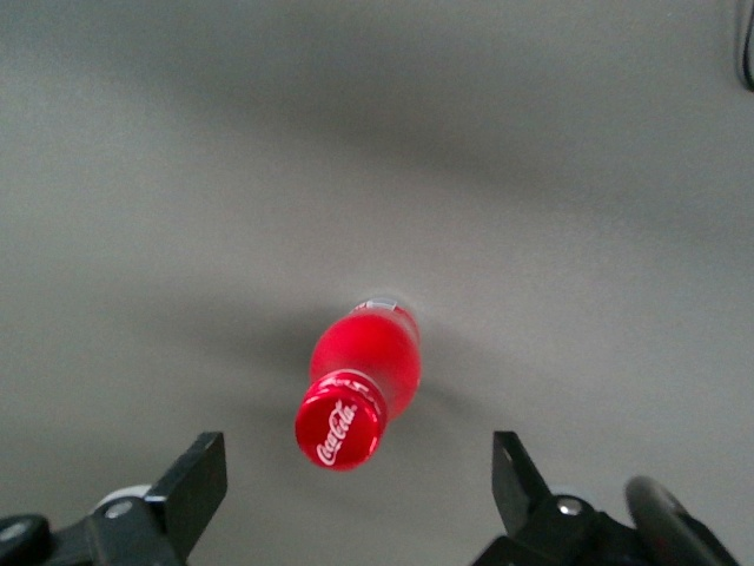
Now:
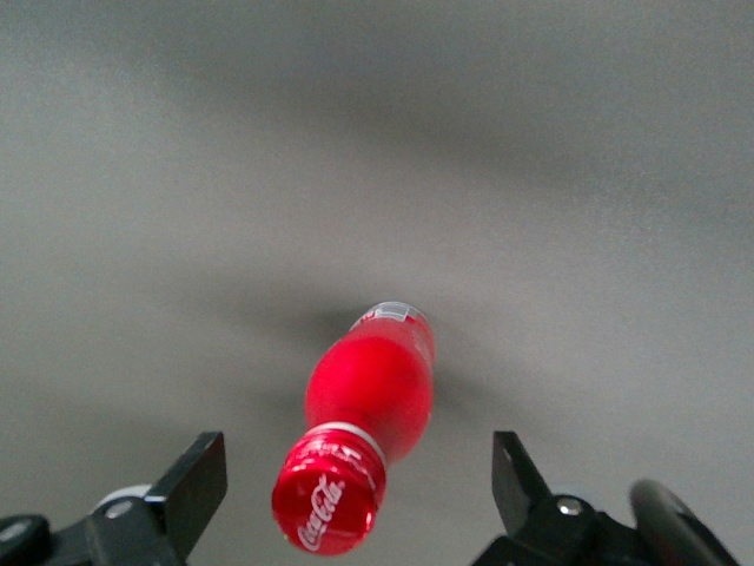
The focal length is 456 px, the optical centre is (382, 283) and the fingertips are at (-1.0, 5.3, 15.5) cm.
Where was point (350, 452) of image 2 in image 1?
[360, 386]
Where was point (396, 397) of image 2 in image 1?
[392, 360]
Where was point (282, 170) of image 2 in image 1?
[280, 177]
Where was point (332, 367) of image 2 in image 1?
[336, 336]
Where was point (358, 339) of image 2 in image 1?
[356, 317]
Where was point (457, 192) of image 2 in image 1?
[441, 199]
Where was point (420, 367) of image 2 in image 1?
[409, 342]
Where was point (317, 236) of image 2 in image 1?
[311, 238]
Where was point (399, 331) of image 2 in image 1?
[391, 315]
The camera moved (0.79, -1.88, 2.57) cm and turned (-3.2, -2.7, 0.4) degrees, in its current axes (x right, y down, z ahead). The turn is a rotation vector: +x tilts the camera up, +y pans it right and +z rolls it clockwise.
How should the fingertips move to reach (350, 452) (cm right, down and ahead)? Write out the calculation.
In image 1: (360, 386)
Lens distortion: small
Without the rotation = (360, 386) rotated by (3.2, 2.7, -0.4) degrees = (382, 360)
Shift in y = 360 − 452 = -92 px
Pixels from centre = 360 − 283 = 77 px
Depth = (focal length × move down − pixels from centre × move ahead) / shift = (456 × (-1.88) − 77 × 2.57) / (-92) = (-857.28 − 197.89) / (-92) = -1055.17 / (-92) = 11.5 cm
Right of the camera = (x − centre x) × depth / focal length = (350 − 382) × 11.5 / 456 = -0.8 cm
Down from the camera = (y − centre y) × depth / focal length = (452 − 283) × 11.5 / 456 = 4.3 cm
Offset = (right, down, depth) − fingertips = (-0.8, 4.3, 11.5) − (-1.0, 5.3, 15.5) = (0.2, -1.0, -4.0) cm
Would the fingertips close on that exact spot? maybe
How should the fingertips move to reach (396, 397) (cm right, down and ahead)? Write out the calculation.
In image 1: (392, 360)
Lens distortion: small
Without the rotation = (392, 360) rotated by (3.2, 2.7, -0.4) degrees = (414, 334)
Shift in y = 334 − 397 = -63 px
Pixels from centre = 334 − 283 = 51 px
Depth = (focal length × move down − pixels from centre × move ahead) / shift = (456 × (-1.88) − 51 × 2.57) / (-63) = (-857.28 − 131.07) / (-63) = -988.35 / (-63) = 15.7 cm
Right of the camera = (x − centre x) × depth / focal length = (396 − 382) × 15.7 / 456 = 0.5 cm
Down from the camera = (y − centre y) × depth / focal length = (397 − 283) × 15.7 / 456 = 3.9 cm
Offset = (right, down, depth) − fingertips = (0.5, 3.9, 15.7) − (-1.0, 5.3, 15.5) = (1.5, -1.4, 0.2) cm
Would the fingertips close on that exact spot? maybe
